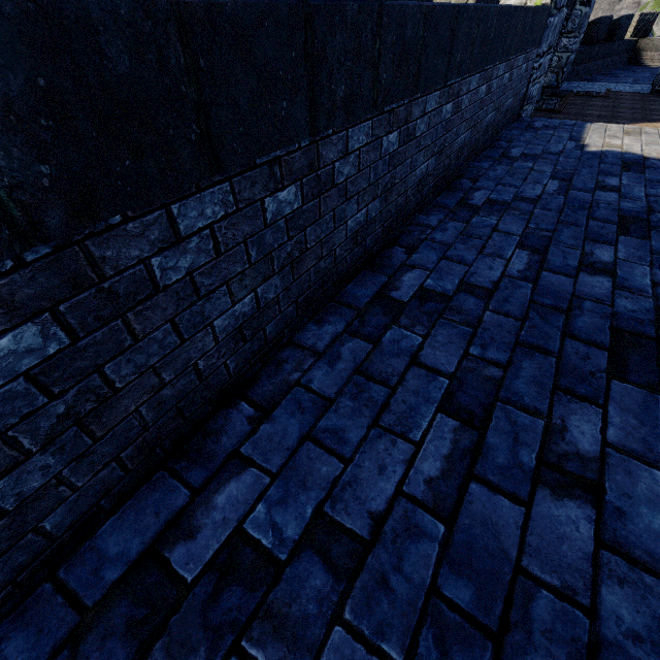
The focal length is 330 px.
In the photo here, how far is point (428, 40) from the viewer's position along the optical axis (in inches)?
98.1

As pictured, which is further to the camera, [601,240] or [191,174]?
[601,240]

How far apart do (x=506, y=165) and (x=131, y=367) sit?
5.47 m

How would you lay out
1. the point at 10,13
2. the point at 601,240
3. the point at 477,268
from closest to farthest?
the point at 10,13, the point at 477,268, the point at 601,240

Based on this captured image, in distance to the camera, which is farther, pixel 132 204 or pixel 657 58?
pixel 657 58

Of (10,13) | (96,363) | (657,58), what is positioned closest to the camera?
(10,13)

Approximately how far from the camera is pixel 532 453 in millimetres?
1674

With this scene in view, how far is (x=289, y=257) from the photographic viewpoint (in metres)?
2.01

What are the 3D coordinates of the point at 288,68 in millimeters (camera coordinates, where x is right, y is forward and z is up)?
(-188, 1485, 1177)

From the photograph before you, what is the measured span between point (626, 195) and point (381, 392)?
4.33 m

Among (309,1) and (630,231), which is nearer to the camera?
(309,1)

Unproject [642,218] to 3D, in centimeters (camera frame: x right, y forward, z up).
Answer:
(339, 357, 121)

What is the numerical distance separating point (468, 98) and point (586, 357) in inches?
130

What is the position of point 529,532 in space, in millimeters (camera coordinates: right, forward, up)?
(864, 1429, -877)

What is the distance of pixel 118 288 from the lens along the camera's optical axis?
1.20 meters

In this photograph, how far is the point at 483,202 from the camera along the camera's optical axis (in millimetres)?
3959

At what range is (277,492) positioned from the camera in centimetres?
157

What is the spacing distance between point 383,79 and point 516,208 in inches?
95.8

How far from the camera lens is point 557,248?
122 inches

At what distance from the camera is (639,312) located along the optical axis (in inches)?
95.6

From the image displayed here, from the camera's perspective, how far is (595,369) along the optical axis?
6.80ft

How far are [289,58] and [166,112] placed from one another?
0.70 meters

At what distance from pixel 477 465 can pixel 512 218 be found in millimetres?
2999
